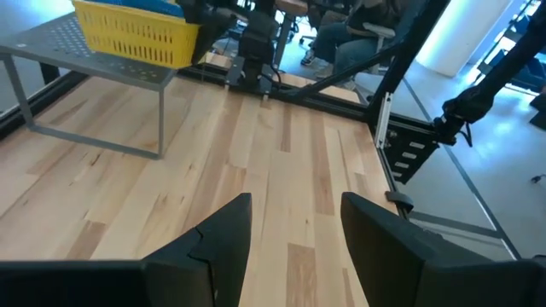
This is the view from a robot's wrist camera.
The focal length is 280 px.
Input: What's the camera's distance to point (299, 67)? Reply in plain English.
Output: The range from the camera to point (299, 67) is 299.1 centimetres.
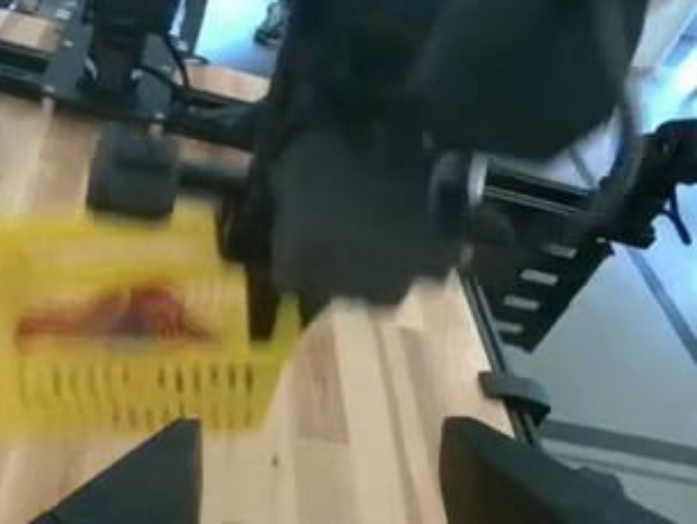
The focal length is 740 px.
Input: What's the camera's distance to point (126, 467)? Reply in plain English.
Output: The range from the camera to point (126, 467) is 8.2 centimetres.
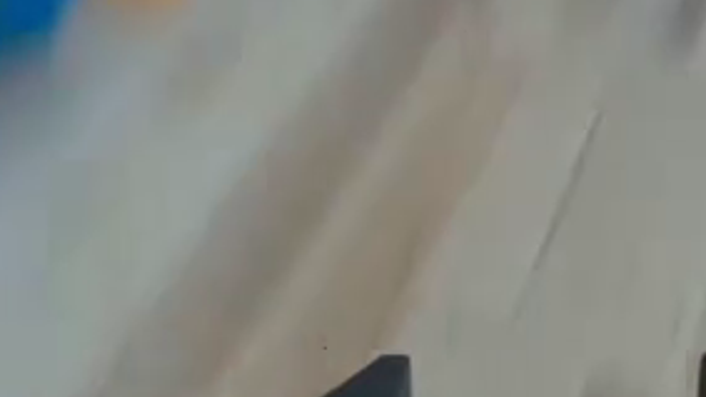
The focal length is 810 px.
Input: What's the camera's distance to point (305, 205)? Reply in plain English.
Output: The range from the camera to point (305, 205) is 32.9 centimetres.
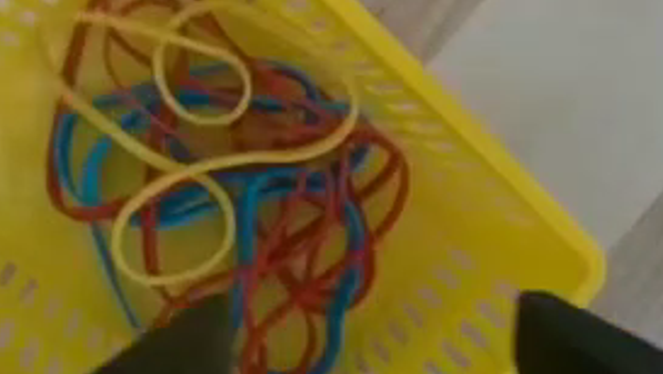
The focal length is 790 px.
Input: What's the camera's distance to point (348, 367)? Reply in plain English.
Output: The range from the camera to point (348, 367) is 22.7 centimetres.
